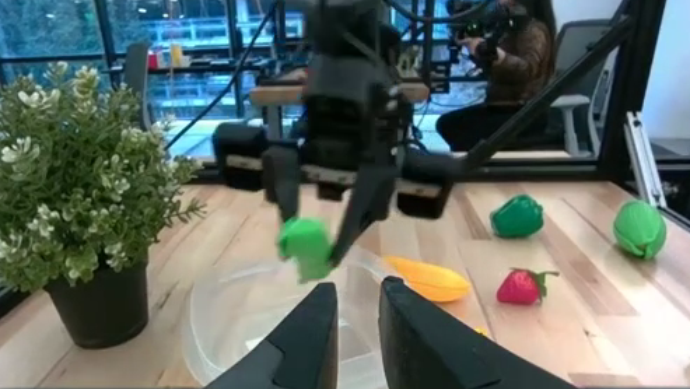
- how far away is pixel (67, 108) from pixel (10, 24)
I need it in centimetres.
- 410.3 cm
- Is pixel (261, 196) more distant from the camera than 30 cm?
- Yes
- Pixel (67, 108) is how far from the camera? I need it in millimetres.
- 290 mm
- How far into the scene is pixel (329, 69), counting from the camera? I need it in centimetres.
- 33.6 cm
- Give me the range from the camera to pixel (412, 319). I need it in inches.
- 3.2 in
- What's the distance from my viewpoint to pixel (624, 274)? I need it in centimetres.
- 47.7 cm
